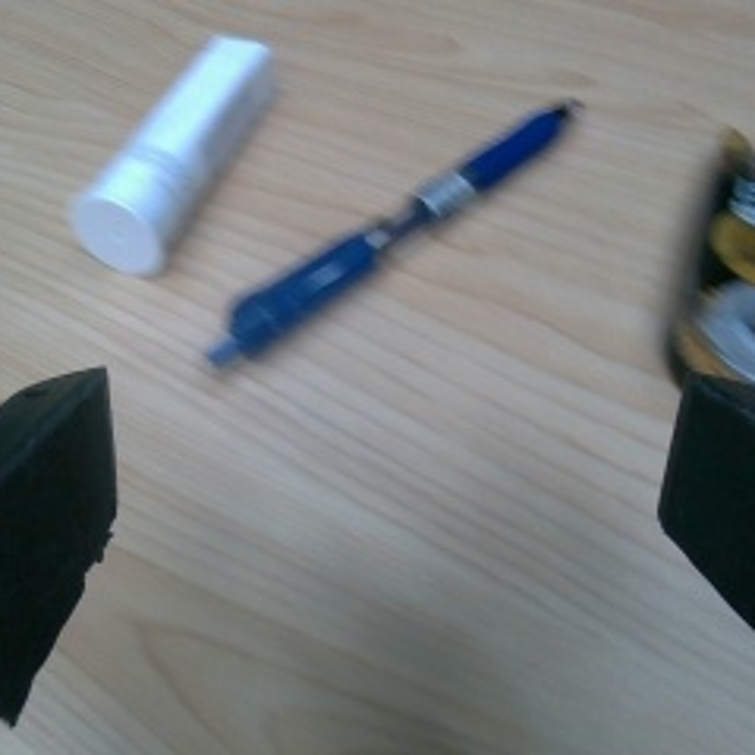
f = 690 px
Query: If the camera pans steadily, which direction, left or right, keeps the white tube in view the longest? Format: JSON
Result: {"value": "left"}
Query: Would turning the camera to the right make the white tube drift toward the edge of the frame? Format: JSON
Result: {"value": "yes"}
